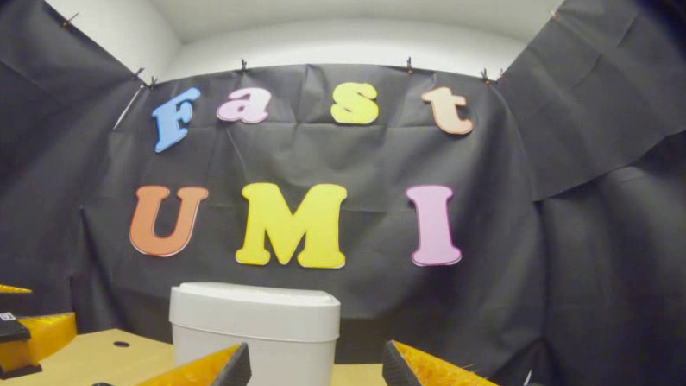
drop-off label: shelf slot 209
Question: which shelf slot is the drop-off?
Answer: Slot 209

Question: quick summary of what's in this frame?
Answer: A white container stands on a tan surface between orange and black gripper fingers, with colorful letters on a black cloth backdrop behind it.

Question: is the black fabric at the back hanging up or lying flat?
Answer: Hanging up

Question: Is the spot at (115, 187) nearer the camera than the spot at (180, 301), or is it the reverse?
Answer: The spot at (180, 301).

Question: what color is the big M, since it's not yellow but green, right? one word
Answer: Yellow

